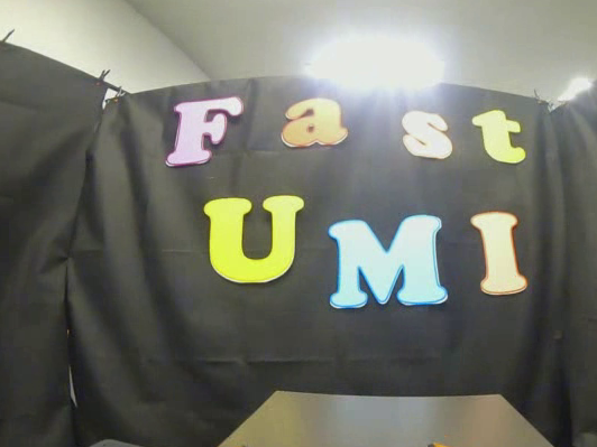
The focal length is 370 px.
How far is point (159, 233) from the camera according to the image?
64.2 centimetres

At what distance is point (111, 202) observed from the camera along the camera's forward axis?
66.2 cm

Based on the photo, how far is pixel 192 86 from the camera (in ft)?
2.358

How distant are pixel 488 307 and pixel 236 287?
0.451m

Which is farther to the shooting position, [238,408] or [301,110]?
[301,110]

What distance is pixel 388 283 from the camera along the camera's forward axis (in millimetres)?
601

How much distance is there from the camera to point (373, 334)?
58.2cm

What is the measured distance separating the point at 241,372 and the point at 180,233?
0.301 m

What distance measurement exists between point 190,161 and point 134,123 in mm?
181

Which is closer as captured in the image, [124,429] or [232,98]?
[124,429]

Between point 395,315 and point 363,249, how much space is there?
14.2cm

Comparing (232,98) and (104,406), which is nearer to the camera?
(104,406)

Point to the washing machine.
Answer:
[382, 441]

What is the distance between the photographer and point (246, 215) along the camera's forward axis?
646 millimetres

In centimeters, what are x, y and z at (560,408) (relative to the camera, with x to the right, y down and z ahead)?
(51.5, 39.3, 49.6)

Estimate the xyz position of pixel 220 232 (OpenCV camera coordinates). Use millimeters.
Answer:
(-137, 14, 640)

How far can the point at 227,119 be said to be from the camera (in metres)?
0.696

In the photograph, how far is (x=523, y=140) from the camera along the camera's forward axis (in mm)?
661
